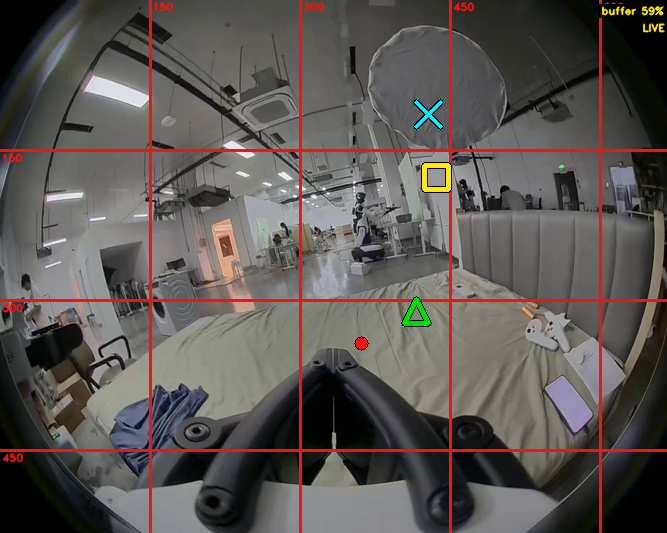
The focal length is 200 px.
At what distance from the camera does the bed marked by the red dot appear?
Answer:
Approximately 0.66 metres
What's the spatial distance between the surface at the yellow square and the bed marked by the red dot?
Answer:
Approximately 3.26 metres
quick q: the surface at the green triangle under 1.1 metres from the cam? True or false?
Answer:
True
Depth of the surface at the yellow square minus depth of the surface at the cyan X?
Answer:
Approximately 1.96 metres
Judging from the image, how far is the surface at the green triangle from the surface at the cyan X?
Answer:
Approximately 1.14 metres
